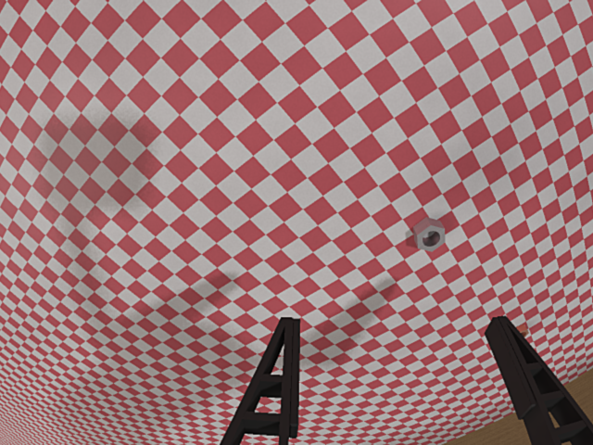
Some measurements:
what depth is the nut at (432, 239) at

approximately 157 millimetres

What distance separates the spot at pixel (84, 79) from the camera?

approximately 118 millimetres

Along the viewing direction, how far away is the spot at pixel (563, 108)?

approximately 123 millimetres

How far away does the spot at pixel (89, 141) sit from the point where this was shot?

approximately 133 millimetres

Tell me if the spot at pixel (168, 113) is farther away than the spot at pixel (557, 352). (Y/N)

N

